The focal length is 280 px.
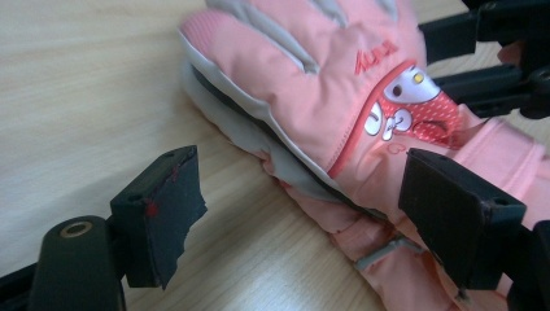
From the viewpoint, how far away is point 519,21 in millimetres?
144

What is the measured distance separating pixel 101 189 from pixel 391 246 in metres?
0.132

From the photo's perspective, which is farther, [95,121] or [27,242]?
[95,121]

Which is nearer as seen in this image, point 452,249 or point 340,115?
point 452,249

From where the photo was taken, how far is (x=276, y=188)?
0.158m

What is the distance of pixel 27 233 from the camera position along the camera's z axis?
0.358ft

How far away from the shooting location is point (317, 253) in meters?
0.152

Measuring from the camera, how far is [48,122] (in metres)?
0.127

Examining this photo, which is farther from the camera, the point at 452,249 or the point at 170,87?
the point at 170,87

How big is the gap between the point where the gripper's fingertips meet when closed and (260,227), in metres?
0.047

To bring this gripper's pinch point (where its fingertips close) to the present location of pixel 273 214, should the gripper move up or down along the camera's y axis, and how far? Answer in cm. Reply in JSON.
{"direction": "down", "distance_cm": 2.4}

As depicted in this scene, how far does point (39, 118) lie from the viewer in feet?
0.416

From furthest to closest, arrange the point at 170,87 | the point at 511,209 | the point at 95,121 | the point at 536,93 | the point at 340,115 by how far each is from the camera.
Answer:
1. the point at 170,87
2. the point at 95,121
3. the point at 536,93
4. the point at 340,115
5. the point at 511,209

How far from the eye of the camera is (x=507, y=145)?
0.093m

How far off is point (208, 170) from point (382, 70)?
95mm

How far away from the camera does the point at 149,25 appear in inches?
6.67

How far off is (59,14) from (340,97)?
16.0cm

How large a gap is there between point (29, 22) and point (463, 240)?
0.205m

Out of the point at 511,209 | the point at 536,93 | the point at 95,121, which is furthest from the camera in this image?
the point at 95,121

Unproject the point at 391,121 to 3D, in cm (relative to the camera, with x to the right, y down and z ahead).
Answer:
(4.0, -1.2, 9.8)

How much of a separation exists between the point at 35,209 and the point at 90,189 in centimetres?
2.0

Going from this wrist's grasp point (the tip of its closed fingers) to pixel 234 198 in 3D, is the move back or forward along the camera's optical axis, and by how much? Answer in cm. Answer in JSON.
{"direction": "forward", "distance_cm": 3.3}

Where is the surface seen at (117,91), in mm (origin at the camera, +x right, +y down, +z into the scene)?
(-82, -34, 145)

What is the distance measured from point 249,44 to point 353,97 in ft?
0.127

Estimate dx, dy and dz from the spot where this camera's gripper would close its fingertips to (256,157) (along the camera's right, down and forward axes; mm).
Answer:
(-20, -7, 47)

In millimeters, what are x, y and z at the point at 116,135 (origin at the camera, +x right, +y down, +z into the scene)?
(-77, -10, 136)

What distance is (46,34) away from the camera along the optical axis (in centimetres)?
14.3
